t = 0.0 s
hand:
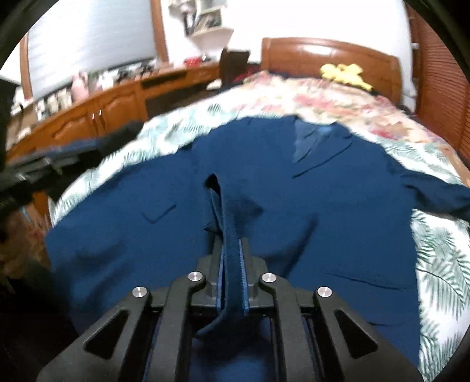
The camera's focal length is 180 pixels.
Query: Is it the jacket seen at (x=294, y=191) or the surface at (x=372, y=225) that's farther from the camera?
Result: the jacket seen at (x=294, y=191)
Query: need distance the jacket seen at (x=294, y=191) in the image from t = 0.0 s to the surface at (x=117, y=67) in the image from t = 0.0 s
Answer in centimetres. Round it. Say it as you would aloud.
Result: one hundred eighty-six centimetres
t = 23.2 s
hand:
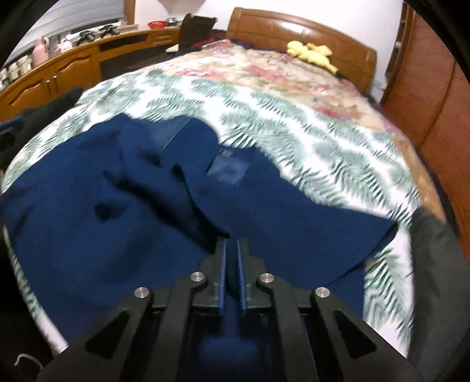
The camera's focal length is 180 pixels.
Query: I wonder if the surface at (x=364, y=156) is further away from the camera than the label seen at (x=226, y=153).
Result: yes
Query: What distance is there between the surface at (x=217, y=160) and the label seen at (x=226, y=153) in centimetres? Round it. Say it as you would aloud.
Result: two centimetres
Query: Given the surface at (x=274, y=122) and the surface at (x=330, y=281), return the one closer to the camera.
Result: the surface at (x=330, y=281)
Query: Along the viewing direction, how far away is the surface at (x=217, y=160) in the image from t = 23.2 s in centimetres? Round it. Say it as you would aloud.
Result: twenty-five centimetres
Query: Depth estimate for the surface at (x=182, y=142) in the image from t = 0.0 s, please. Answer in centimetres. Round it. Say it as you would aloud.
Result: forty-five centimetres
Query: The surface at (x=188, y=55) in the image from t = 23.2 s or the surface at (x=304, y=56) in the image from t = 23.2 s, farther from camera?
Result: the surface at (x=304, y=56) in the image from t = 23.2 s
